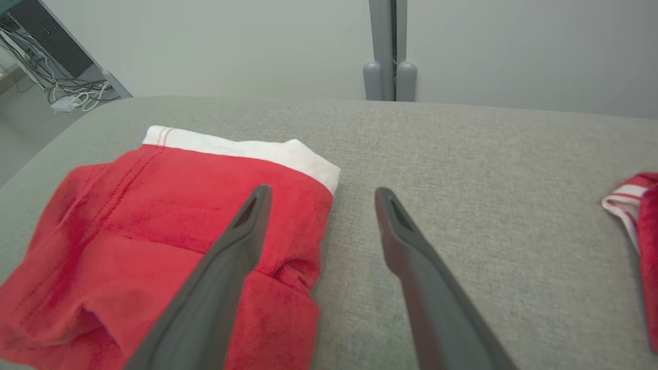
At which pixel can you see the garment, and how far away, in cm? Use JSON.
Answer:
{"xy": [133, 242], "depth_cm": 14.0}

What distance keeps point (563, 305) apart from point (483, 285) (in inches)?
1.57

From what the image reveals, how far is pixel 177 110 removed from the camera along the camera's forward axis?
384mm

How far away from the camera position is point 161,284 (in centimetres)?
12.3

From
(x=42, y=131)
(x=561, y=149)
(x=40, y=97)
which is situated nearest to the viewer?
(x=561, y=149)

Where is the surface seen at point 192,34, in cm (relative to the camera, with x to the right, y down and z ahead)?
(-34.6, -38.1, 65.5)

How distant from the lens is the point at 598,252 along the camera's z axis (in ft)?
0.501

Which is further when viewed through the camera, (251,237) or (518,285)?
(518,285)

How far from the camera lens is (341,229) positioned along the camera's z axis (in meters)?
0.195

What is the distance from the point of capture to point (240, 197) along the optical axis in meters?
0.149

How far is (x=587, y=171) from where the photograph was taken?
0.191 m

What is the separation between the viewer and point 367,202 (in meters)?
0.206

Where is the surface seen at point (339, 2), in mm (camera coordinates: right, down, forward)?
(20, -340, 484)

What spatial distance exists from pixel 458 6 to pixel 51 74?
2.156 m

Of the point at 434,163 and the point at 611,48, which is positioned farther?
the point at 611,48

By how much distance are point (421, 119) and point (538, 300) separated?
18.0 cm

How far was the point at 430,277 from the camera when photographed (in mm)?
70

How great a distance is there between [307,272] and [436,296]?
3.72 inches
